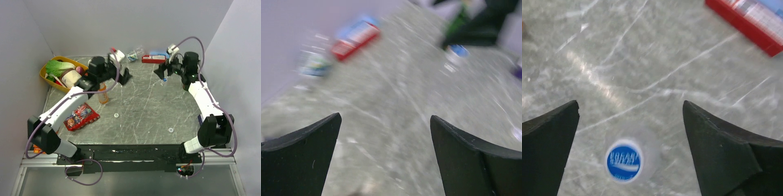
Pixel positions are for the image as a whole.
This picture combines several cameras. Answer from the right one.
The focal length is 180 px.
For the fingers to line up with the blue cap seen at column 624, row 160, the hand should shift 0.003 m to the left.
